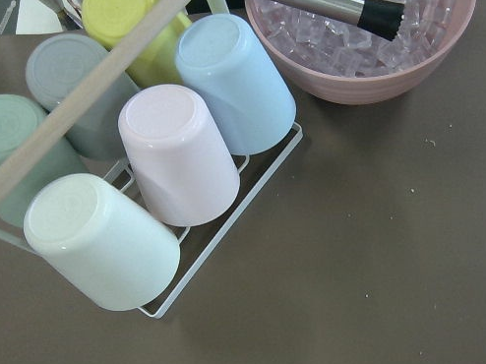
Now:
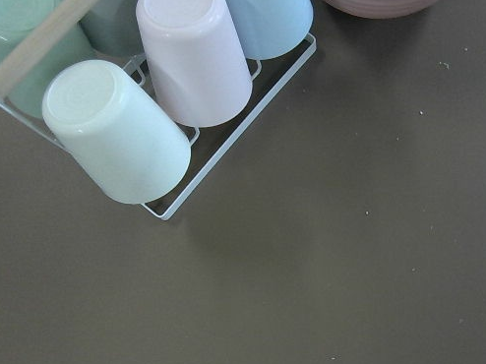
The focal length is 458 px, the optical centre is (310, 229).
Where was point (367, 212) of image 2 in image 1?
[367, 295]
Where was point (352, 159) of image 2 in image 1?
[347, 242]
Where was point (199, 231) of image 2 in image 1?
[194, 328]
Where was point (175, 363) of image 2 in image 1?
out of view
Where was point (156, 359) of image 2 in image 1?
out of view
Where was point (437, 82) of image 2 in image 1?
[425, 159]
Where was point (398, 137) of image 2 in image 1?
[392, 216]
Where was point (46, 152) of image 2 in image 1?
[37, 256]
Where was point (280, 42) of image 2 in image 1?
[265, 138]
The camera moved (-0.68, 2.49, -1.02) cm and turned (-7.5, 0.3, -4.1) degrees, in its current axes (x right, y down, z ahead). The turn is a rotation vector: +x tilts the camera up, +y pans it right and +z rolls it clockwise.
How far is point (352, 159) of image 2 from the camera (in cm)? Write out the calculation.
Same point in image 1: (347, 242)
Lens distortion: small
Without the rotation = (347, 242) rotated by (7.5, -0.3, 4.1) degrees = (346, 184)
Shift in y = 184 − 159 = 25 px
Pixels from centre = 184 − 229 = -45 px
Depth = (focal length × move down − pixels from centre × move ahead) / shift = (458 × 2.49 − (-45) × (-1.02)) / 25 = (1140.42 − 45.9) / 25 = 1094.52 / 25 = 43.8 cm
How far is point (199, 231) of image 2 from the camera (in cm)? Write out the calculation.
Same point in image 1: (194, 328)
Lens distortion: small
Without the rotation = (194, 328) rotated by (7.5, -0.3, 4.1) degrees = (189, 258)
Shift in y = 258 − 231 = 27 px
Pixels from centre = 258 − 229 = 29 px
Depth = (focal length × move down − pixels from centre × move ahead) / shift = (458 × 2.49 − 29 × (-1.02)) / 27 = (1140.42 − (-29.58)) / 27 = 1170 / 27 = 43.3 cm
